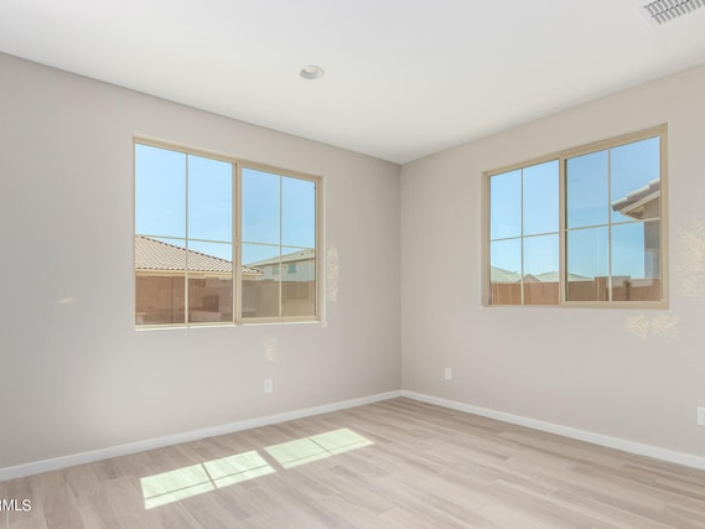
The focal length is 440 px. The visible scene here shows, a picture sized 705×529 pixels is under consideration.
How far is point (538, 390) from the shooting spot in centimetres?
387

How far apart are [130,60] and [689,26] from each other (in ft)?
11.3

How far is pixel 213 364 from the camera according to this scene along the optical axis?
367 centimetres

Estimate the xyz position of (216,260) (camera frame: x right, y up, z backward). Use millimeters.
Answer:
(-1182, 33, -3801)

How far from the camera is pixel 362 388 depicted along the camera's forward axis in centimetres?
480

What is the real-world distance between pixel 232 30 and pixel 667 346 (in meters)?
3.55

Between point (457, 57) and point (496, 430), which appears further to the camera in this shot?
point (496, 430)

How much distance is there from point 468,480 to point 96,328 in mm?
2708

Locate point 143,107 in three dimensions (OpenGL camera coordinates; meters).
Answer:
(-1.62, 1.22, -3.38)

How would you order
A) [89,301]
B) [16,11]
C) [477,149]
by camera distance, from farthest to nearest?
[477,149] → [89,301] → [16,11]

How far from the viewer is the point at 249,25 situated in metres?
2.56

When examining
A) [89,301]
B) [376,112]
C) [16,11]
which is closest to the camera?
[16,11]

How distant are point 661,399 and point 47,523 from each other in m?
3.86

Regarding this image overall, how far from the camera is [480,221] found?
4407 mm

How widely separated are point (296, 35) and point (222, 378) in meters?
2.68

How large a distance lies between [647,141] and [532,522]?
2.80m

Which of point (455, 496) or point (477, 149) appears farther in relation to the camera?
point (477, 149)

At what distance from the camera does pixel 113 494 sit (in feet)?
8.31

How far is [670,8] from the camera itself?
243 centimetres

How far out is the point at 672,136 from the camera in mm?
3182

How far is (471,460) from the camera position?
10.2 ft

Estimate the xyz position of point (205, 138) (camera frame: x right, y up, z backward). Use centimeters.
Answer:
(-125, 107, -371)

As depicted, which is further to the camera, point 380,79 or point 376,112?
point 376,112
